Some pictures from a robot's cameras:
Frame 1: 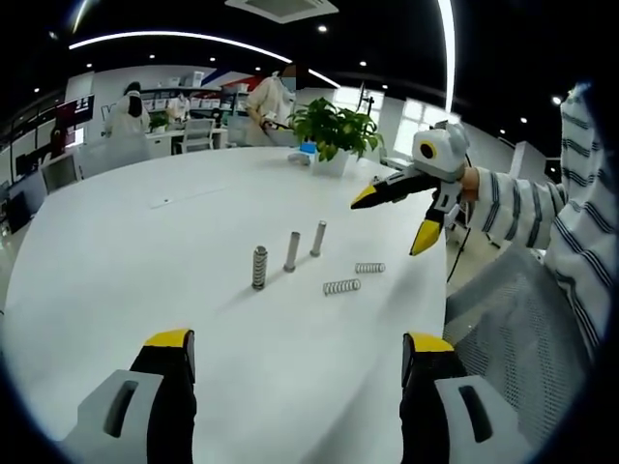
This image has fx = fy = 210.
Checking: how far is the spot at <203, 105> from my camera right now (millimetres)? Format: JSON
{"estimate_mm": 4302}
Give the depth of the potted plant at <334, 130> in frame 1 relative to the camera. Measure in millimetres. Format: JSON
{"estimate_mm": 715}
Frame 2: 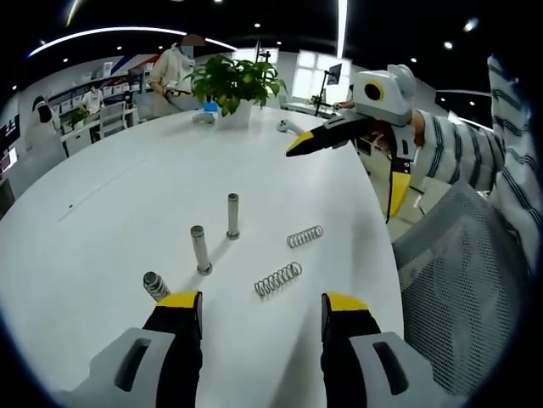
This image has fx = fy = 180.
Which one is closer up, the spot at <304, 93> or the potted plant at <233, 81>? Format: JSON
{"estimate": "potted plant at <233, 81>"}
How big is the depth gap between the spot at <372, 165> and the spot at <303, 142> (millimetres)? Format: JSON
{"estimate_mm": 2973}
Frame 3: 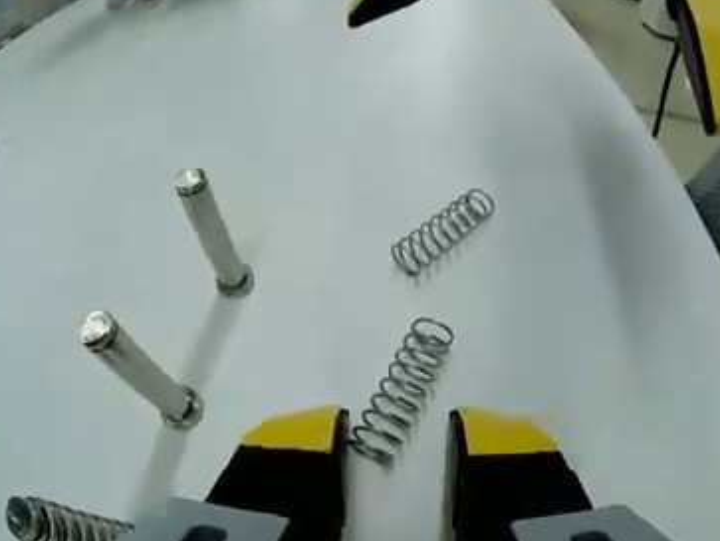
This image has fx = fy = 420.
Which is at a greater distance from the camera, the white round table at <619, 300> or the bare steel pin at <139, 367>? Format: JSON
{"estimate": "white round table"}
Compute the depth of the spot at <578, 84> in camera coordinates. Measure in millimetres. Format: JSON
{"estimate_mm": 271}
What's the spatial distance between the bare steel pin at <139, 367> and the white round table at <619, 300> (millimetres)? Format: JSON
{"estimate_mm": 180}
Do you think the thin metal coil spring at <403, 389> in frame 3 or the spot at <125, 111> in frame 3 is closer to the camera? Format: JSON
{"estimate": "thin metal coil spring at <403, 389> in frame 3"}
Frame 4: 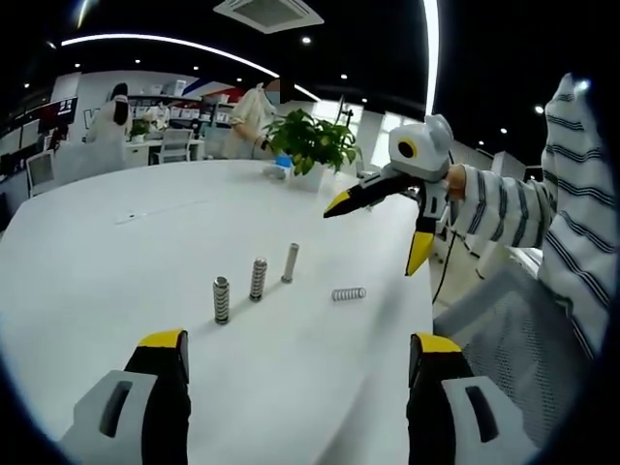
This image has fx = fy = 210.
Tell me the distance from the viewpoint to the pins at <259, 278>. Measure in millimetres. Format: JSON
{"estimate_mm": 225}
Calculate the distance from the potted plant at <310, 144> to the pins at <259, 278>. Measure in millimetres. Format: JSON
{"estimate_mm": 643}
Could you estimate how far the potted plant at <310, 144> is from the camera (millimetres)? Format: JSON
{"estimate_mm": 717}
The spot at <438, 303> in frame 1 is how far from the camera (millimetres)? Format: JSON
{"estimate_mm": 271}
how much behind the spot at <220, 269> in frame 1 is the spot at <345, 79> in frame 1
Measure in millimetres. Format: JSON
{"estimate_mm": 4120}
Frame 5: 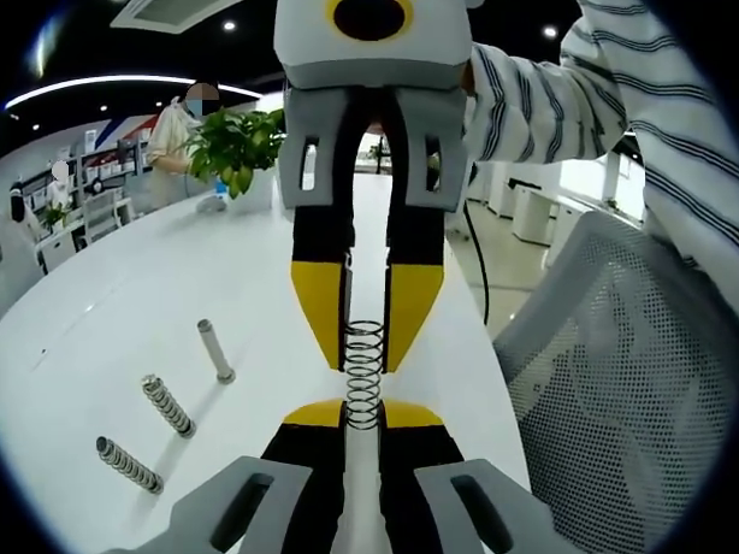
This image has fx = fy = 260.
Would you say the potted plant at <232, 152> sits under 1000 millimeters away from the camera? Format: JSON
{"estimate": true}
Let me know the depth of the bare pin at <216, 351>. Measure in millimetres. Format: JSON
{"estimate_mm": 161}
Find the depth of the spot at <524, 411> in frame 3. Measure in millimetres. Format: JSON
{"estimate_mm": 131}
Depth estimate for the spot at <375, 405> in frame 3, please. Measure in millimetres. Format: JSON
{"estimate_mm": 137}
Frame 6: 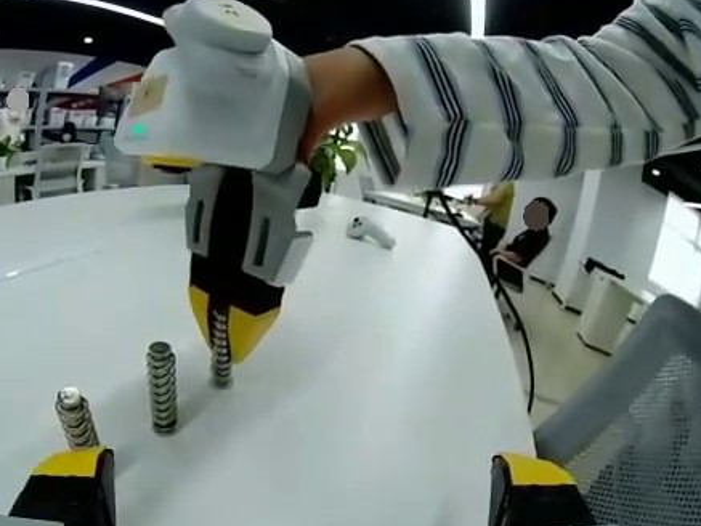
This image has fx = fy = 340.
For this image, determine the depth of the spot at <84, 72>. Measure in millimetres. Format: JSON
{"estimate_mm": 3797}
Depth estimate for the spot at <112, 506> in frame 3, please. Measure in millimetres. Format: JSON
{"estimate_mm": 116}
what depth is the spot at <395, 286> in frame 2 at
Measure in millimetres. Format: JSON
{"estimate_mm": 176}
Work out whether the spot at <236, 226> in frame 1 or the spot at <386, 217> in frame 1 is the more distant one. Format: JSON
{"estimate": "spot at <386, 217> in frame 1"}
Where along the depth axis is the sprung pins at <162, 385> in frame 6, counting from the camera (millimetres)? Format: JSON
{"estimate_mm": 148}
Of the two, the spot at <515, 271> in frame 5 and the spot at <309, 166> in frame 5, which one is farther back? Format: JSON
{"estimate": "spot at <515, 271> in frame 5"}
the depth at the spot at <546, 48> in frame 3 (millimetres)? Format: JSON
{"estimate_mm": 316}
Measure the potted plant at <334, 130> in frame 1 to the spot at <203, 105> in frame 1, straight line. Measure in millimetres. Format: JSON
{"estimate_mm": 5706}
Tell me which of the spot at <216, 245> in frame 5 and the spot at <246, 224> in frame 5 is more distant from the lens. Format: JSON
{"estimate": "spot at <246, 224> in frame 5"}
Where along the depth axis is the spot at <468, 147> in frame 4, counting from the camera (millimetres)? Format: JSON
{"estimate_mm": 3632}
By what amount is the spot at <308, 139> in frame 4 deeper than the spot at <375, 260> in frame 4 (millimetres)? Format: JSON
{"estimate_mm": 291}
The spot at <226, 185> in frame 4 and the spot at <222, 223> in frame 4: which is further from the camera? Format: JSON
{"estimate": "spot at <226, 185> in frame 4"}
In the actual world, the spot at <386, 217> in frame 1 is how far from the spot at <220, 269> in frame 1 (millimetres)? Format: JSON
{"estimate_mm": 459}
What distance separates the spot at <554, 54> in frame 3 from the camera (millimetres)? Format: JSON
{"estimate_mm": 309}
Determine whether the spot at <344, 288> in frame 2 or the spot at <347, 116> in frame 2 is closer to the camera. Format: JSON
{"estimate": "spot at <344, 288> in frame 2"}
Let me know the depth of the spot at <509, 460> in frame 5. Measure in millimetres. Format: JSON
{"estimate_mm": 120}
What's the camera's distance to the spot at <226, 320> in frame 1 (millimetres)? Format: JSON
{"estimate_mm": 197}
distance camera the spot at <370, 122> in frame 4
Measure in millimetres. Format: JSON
{"estimate_mm": 4723}
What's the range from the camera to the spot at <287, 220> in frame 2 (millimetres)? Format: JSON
{"estimate_mm": 258}
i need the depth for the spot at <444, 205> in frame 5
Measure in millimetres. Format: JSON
{"estimate_mm": 95}
